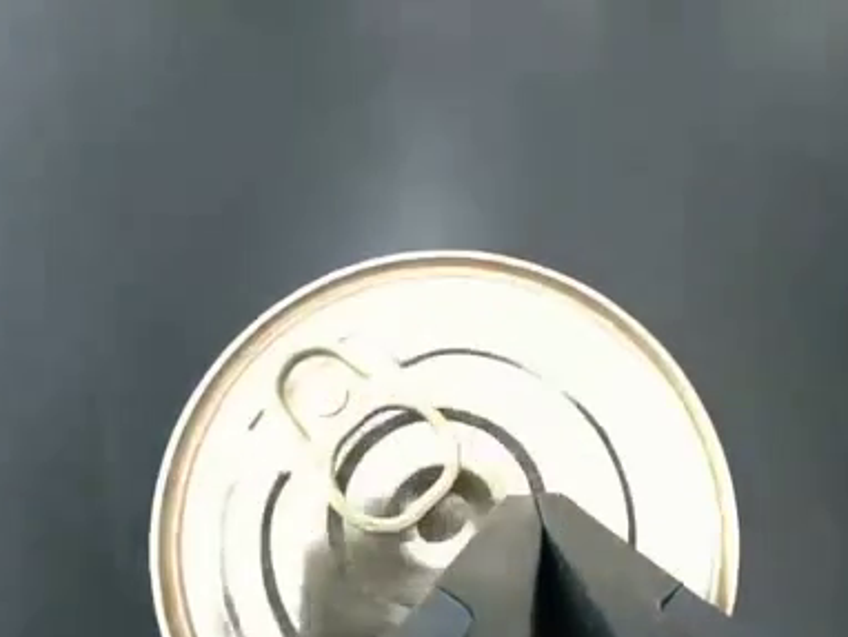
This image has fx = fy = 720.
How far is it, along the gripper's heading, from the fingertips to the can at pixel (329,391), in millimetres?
40 millimetres

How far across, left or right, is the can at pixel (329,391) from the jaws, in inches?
1.5 inches left

